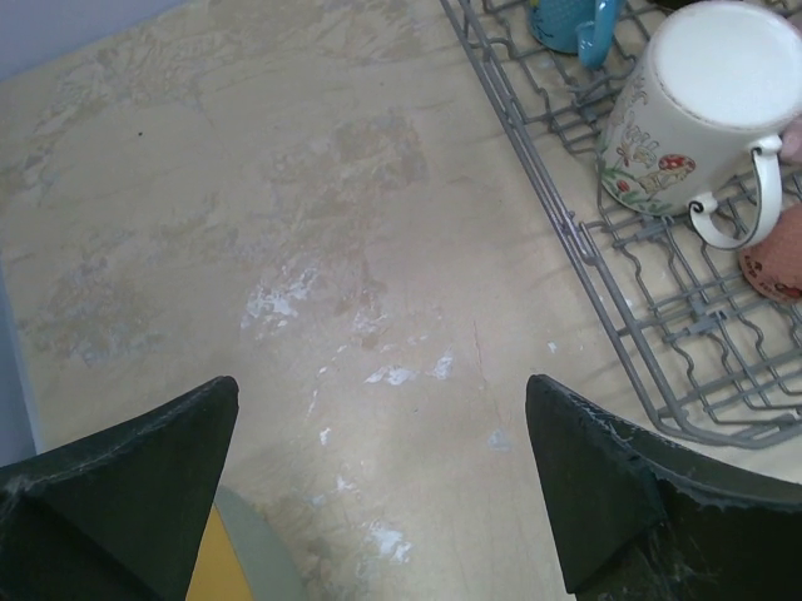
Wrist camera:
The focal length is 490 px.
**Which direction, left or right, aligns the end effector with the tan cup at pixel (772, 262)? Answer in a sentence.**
Horizontally, the tan cup at pixel (772, 262) is offset from the gripper to the right.

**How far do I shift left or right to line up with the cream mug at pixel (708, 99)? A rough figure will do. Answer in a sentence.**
The side-to-side move that centers the gripper on the cream mug at pixel (708, 99) is 19 cm right.

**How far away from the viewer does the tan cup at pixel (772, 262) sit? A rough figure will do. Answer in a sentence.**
The camera is separated from the tan cup at pixel (772, 262) by 35 cm.

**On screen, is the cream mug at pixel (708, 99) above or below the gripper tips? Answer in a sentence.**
In the image, the cream mug at pixel (708, 99) is above the gripper tips.

